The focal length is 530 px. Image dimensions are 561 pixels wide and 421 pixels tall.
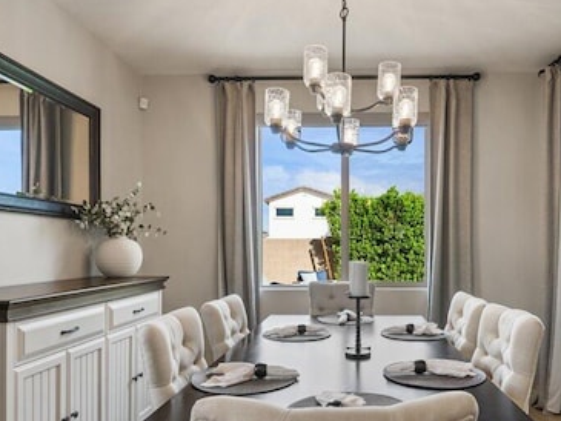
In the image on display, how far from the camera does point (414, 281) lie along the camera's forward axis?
14.6 feet

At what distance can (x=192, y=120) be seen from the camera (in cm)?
468

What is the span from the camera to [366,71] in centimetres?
448

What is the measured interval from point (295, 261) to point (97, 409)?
7.11 ft

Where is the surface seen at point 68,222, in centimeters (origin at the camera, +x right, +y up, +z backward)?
(-132, -9, -353)

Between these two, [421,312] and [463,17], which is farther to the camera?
[421,312]

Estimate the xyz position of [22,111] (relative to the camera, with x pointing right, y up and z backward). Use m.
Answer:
(-1.37, 0.52, -3.10)

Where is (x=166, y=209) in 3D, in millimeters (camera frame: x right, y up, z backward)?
(-944, -7, -4658)

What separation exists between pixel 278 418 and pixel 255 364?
1.00 meters

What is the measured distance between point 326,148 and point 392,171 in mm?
1886

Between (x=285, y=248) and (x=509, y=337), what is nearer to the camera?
(x=509, y=337)

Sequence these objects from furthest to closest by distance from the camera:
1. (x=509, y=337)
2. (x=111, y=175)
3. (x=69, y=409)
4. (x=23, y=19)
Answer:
(x=111, y=175) → (x=23, y=19) → (x=69, y=409) → (x=509, y=337)

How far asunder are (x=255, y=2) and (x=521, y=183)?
254 cm

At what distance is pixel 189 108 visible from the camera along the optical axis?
469 cm

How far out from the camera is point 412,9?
335 centimetres

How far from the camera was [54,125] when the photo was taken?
3.40m

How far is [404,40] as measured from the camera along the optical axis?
12.6 ft

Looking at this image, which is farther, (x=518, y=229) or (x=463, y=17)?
(x=518, y=229)

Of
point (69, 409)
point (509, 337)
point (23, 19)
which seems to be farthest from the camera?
point (23, 19)

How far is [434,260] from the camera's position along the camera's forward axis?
4177mm

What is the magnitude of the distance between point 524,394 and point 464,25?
8.59 feet

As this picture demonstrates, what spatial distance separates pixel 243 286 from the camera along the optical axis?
4.37 m

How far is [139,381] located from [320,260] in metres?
1.87
